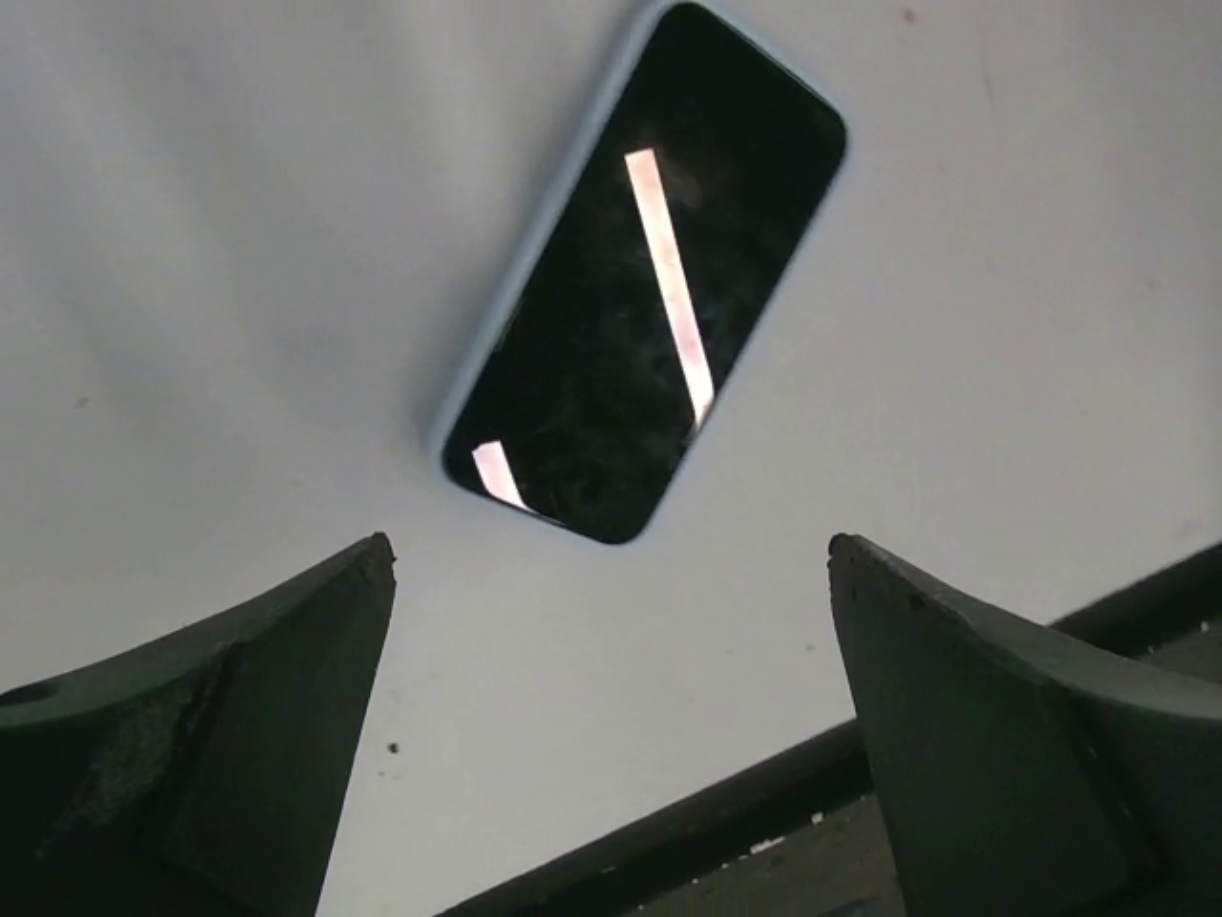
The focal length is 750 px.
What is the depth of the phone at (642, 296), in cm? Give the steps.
True size: about 14.4 cm
Edge pixels: (532, 511), (767, 56)
Apparent size = sqrt((767 - 532)^2 + (511 - 56)^2) = 512 px
Distance = focal length * true size / apparent size = 750 * 14.4 / 512 = 21.1 cm
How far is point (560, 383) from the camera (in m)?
0.216
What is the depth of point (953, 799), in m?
0.093
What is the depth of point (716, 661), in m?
0.275
